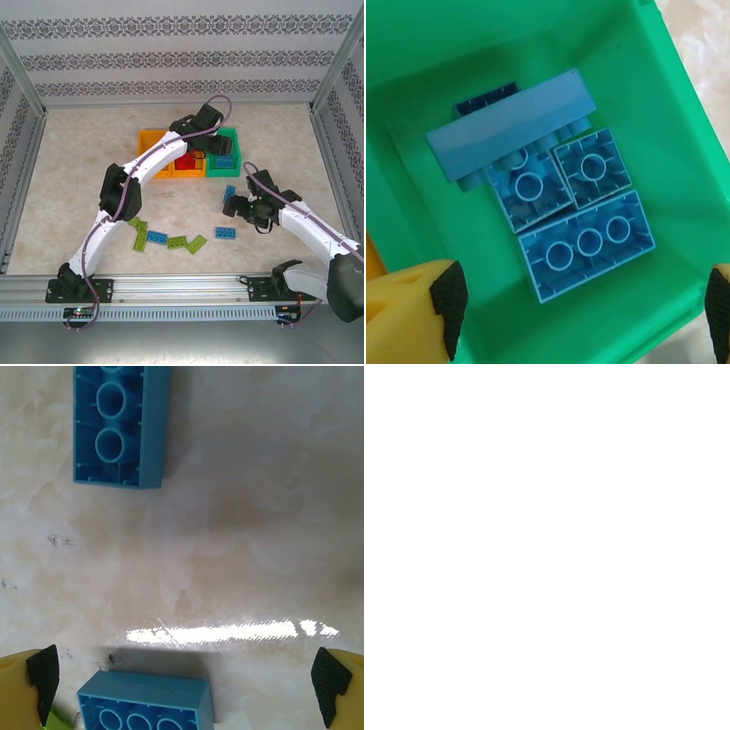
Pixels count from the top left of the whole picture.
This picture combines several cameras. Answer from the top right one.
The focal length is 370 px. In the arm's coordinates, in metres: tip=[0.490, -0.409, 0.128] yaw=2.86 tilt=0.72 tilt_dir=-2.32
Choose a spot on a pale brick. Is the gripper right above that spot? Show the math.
Pale brick: at (512, 126)
Spot straight below the gripper: (521, 249)
Gap right in the picture ≈ -0.012 m
Gap up in the picture ≈ 0.049 m
Picture right, in the arm's axes = (cos(yaw), sin(yaw)) = (cos(2.86), sin(2.86)) = (-0.961, 0.278)
Picture up, in the arm's axes = (-sin(yaw), cos(yaw)) = (-0.278, -0.961)
Move = gap right * picture right + gap up * picture up = -0.012 * (-0.961, 0.278) + 0.049 * (-0.278, -0.961) = (-0.002, -0.050) m
New position = tip + move = (0.490, -0.409) + (-0.002, -0.050) = (0.488, -0.459) m
Distance to move = sqrt((-0.002)^2 + (-0.050)^2) = 0.050 m
Lined up (within 0.02 m)? 0.050 >= 0.02, so no
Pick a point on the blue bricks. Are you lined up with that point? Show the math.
Blue bricks: at (587, 244)
Spot straight below the gripper: (521, 249)
Gap right in the picture ≈ 0.032 m
Gap up in the picture ≈ 0.002 m
Picture right, in the arm's axes = (cos(yaw), sin(yaw)) = (cos(2.86), sin(2.86)) = (-0.961, 0.278)
Picture up, in the arm's axes = (-sin(yaw), cos(yaw)) = (-0.278, -0.961)
Move = gap right * picture right + gap up * picture up = 0.032 * (-0.961, 0.278) + 0.002 * (-0.278, -0.961) = (-0.031, 0.007) m
New position = tip + move = (0.490, -0.409) + (-0.031, 0.007) = (0.459, -0.402) m
Distance to move = sqrt((-0.031)^2 + 0.007^2) = 0.032 m
Lined up (within 0.02 m)? 0.032 >= 0.02, so no
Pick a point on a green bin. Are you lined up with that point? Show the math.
Green bin: at (475, 19)
Spot straight below the gripper: (521, 249)
Gap right in the picture ≈ -0.026 m
Gap up in the picture ≈ 0.097 m
Picture right, in the arm's axes = (cos(yaw), sin(yaw)) = (cos(2.86), sin(2.86)) = (-0.961, 0.278)
Picture up, in the arm's axes = (-sin(yaw), cos(yaw)) = (-0.278, -0.961)
Move = gap right * picture right + gap up * picture up = -0.026 * (-0.961, 0.278) + 0.097 * (-0.278, -0.961) = (-0.002, -0.100) m
New position = tip + move = (0.490, -0.409) + (-0.002, -0.100) = (0.488, -0.509) m
Distance to move = sqrt((-0.002)^2 + (-0.100)^2) = 0.100 m
Lined up (within 0.02 m)? 0.100 >= 0.02, so no
